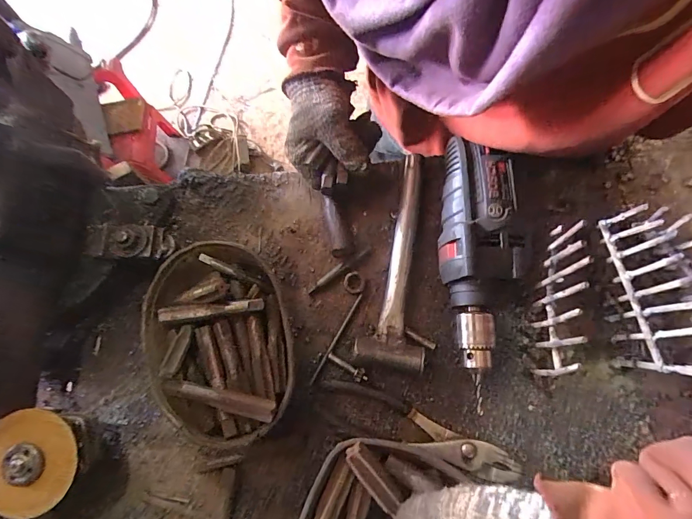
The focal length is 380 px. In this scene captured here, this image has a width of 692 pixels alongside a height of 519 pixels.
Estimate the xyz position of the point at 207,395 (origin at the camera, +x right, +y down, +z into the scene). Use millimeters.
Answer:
(-126, 125, 350)

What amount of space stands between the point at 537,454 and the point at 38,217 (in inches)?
19.73

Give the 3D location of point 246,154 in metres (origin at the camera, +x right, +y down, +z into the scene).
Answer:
(-0.364, -0.386, 1.402)

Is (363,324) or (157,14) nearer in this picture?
(363,324)

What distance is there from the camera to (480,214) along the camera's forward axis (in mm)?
373

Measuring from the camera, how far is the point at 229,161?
1.402 metres

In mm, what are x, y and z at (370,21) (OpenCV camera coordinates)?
(16, -153, 247)

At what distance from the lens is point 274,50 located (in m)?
1.555

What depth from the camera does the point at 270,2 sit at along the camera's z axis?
5.263 feet

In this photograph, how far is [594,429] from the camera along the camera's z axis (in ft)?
1.214

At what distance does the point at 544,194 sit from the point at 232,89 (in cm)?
140.9

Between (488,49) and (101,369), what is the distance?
457mm

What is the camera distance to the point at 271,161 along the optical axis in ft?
4.689

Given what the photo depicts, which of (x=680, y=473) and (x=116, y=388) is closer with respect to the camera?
(x=680, y=473)

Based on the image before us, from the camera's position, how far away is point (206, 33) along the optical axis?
1.575 metres

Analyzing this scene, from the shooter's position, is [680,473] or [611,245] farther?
[611,245]

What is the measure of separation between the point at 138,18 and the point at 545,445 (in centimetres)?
182.6

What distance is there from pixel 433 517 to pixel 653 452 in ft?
0.453

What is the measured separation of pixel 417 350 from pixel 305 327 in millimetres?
123

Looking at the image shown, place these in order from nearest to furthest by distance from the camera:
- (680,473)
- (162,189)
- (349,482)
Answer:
1. (680,473)
2. (349,482)
3. (162,189)

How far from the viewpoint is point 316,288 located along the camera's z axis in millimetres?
427

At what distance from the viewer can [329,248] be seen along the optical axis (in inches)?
17.48

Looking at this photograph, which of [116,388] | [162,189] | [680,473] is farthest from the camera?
[162,189]
